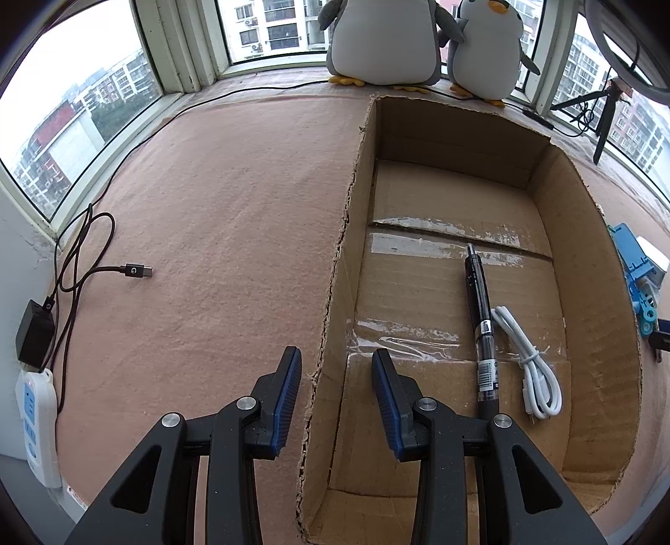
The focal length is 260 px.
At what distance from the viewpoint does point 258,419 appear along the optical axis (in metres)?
0.07

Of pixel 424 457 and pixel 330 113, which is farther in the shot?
pixel 330 113

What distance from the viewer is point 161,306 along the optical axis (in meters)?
0.16

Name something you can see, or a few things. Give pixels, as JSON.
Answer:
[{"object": "box", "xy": [595, 318]}]

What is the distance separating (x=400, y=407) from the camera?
0.261 feet

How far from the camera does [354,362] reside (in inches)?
5.16

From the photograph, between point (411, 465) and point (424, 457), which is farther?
point (411, 465)

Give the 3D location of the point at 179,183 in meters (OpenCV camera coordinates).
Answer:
(-0.163, -0.106, 0.216)

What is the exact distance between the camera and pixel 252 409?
0.244ft

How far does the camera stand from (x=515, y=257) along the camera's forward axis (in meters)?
0.16

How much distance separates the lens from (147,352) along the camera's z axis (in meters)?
0.14

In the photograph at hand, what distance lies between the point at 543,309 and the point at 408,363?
10.9 cm

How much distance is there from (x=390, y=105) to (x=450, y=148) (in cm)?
6.3

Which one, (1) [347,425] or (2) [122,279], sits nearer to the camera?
(1) [347,425]

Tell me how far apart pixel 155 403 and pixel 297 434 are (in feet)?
0.32

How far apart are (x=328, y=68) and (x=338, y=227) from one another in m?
0.33

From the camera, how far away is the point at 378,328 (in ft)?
0.46

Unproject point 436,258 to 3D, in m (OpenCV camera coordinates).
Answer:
(0.065, -0.017, 0.158)
